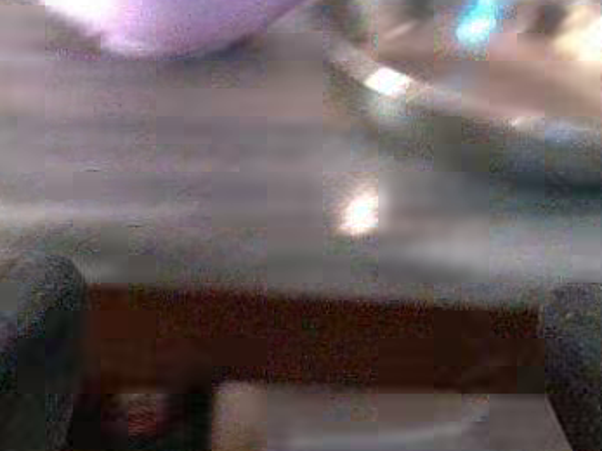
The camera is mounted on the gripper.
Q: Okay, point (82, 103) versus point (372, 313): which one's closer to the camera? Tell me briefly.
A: Point (372, 313), I think.
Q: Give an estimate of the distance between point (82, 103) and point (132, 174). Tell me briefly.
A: Somewhere around 4.8 cm.
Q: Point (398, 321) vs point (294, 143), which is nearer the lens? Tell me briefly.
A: Point (398, 321), I think.
